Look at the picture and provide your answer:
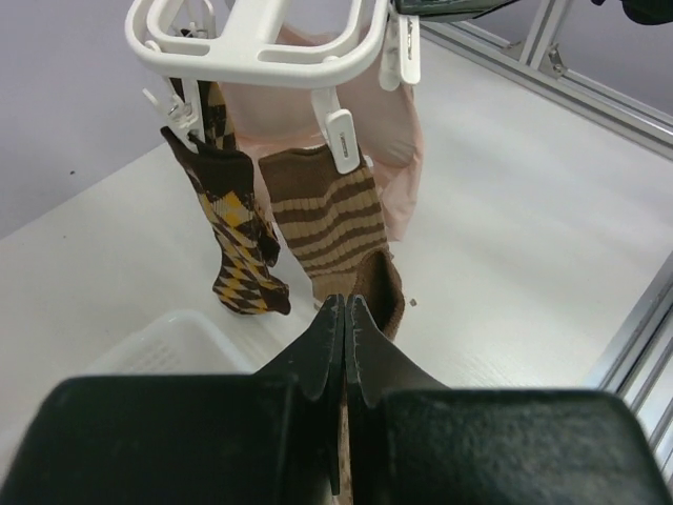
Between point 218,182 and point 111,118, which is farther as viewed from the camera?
point 111,118

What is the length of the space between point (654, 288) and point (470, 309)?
25.8cm

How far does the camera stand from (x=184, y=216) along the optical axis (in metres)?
0.626

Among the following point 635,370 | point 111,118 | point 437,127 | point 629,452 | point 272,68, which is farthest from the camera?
point 437,127

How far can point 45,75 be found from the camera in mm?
532

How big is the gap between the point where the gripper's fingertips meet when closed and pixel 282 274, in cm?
42.7

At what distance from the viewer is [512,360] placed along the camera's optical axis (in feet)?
1.665

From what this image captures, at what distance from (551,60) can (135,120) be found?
0.728 m

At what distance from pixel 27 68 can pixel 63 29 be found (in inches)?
2.58

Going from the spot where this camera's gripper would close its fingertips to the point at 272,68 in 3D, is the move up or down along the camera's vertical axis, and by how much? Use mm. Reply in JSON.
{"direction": "up", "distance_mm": 108}

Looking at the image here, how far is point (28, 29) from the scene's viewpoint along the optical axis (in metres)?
0.493

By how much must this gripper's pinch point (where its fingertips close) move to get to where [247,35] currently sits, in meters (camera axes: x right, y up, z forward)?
(-0.048, 0.133, 0.063)

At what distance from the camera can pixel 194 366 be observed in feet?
1.529

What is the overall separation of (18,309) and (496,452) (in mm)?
682

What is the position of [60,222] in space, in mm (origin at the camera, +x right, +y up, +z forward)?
(-422, 50, 626)

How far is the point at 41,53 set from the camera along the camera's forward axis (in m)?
0.515

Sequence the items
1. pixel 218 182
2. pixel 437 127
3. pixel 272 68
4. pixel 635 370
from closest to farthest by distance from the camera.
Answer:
pixel 272 68 < pixel 218 182 < pixel 635 370 < pixel 437 127

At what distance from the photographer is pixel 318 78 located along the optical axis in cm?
19.7

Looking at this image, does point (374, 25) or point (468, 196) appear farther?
point (468, 196)

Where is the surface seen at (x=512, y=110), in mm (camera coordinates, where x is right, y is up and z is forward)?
(315, 263, 750)

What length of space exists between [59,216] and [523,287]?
68.8cm

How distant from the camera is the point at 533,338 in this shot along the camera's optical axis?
522 millimetres

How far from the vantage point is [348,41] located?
0.687 feet

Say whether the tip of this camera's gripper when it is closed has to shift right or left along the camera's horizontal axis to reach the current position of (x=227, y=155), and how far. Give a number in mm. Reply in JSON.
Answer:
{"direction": "left", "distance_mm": 76}

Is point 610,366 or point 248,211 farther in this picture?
point 610,366

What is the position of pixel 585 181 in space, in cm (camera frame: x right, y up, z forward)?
(39.3, 11.8, 65.7)

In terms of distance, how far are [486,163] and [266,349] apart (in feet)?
1.498
